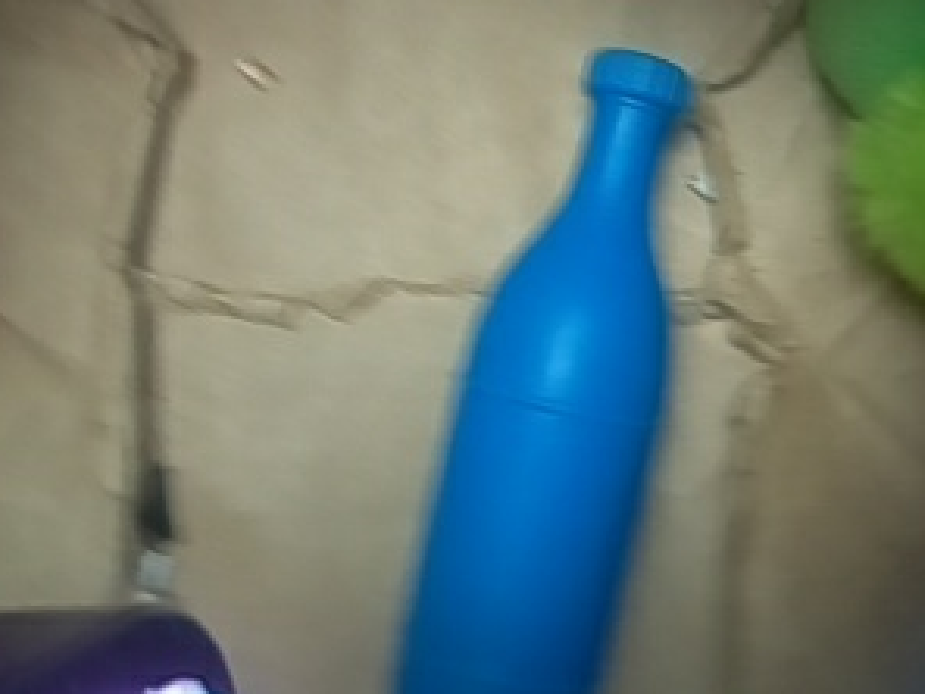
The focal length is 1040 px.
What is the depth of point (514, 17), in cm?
18.0
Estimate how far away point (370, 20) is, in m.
0.179
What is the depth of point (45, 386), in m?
0.174
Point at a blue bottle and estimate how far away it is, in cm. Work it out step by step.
Location: (535, 517)
Edge pixels: (460, 384), (658, 430)
Size in the image = √((658 − 460)² + (430 − 384)²) = 203 px
Physical size ≈ 3.1 cm
Distance = focal length × physical size ÷ size in the image = 1040 × 3.1 ÷ 203 = 15.9 cm
